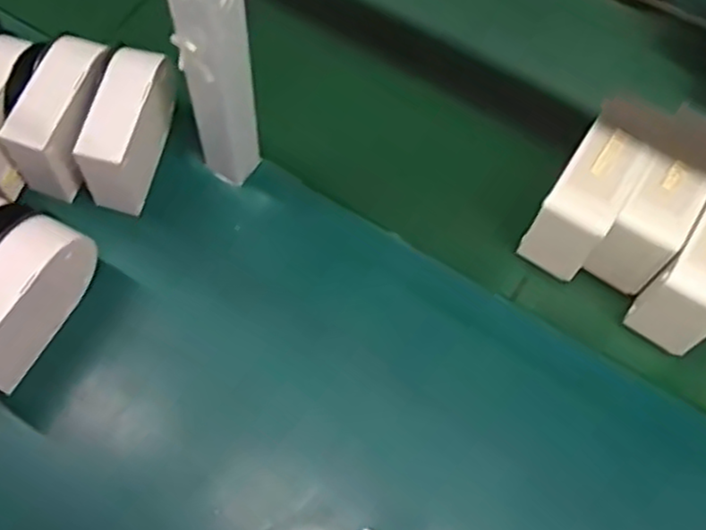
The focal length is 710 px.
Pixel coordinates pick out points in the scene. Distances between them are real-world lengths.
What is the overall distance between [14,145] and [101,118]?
2.86 inches

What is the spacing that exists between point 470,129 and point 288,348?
356 mm

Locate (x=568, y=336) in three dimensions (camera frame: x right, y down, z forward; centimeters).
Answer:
(19.6, 6.5, 65.7)

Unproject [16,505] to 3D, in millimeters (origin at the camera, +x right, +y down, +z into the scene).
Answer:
(-269, 192, 552)

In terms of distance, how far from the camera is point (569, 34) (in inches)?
31.55

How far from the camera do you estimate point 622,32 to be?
795mm

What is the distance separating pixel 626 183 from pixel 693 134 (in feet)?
0.254

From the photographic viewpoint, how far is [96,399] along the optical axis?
0.586m

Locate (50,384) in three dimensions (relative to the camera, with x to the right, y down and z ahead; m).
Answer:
(-0.257, 0.102, 0.588)

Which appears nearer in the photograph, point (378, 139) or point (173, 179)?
point (173, 179)

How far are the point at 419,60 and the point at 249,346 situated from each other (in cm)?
37.4

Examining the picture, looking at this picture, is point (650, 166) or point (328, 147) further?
point (328, 147)

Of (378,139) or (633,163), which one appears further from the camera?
(378,139)

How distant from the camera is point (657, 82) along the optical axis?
0.799m

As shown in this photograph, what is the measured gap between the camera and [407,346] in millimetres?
656

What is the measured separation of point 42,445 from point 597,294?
19.50 inches

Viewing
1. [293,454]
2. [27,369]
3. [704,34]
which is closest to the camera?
[27,369]

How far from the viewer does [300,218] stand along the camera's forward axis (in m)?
0.651

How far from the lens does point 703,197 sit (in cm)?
57.9

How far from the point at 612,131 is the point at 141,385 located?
45.2 centimetres

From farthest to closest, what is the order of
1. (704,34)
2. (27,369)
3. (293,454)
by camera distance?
(704,34), (293,454), (27,369)

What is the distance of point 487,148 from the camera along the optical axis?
0.839m

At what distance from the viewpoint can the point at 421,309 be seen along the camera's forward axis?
65.3 centimetres
